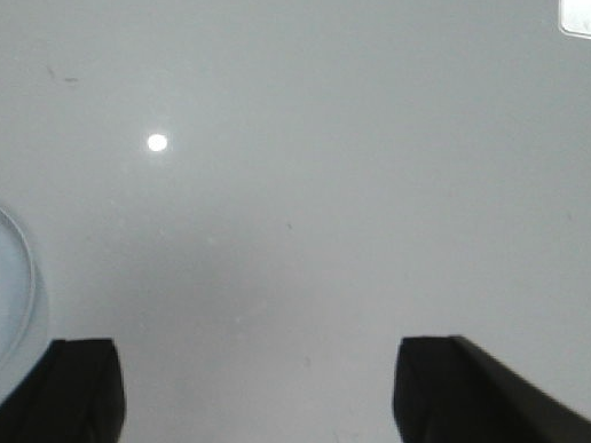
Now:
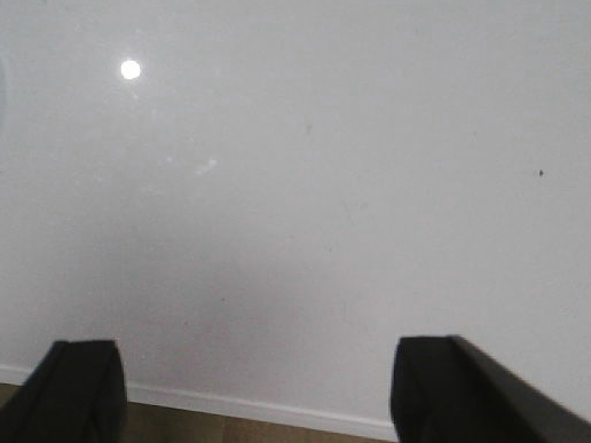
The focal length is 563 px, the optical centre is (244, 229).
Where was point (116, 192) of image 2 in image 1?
[137, 423]
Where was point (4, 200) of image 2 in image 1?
hidden
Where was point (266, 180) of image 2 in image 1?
[269, 416]
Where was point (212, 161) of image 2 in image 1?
[223, 396]
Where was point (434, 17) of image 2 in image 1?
[423, 263]
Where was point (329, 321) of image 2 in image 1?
out of view
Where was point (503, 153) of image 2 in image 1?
hidden
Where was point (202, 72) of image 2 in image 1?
[218, 308]
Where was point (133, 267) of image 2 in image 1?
out of view
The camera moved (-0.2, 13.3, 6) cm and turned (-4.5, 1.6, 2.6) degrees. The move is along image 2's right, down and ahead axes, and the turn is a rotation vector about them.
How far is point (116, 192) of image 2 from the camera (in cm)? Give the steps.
Match in image 1: (137, 423)
Lens distortion: small
With the camera's turn undone = (137, 423) rotated by (4.5, -1.6, -2.6) degrees = (131, 381)
Disparity in y = 381 − 192 = 189 px
Pixels from centre = 381 − 229 = 152 px
Depth = (focal length × move down − pixels from centre × move ahead) / disparity = (563 × 13.3 − 152 × 6) / 189 = (7487.9 − 912) / 189 = 6575.9 / 189 = 34.8 cm
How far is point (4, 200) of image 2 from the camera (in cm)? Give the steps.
Match in image 1: hidden, so can't triangulate
Depth by eye ≈ 34.9 cm
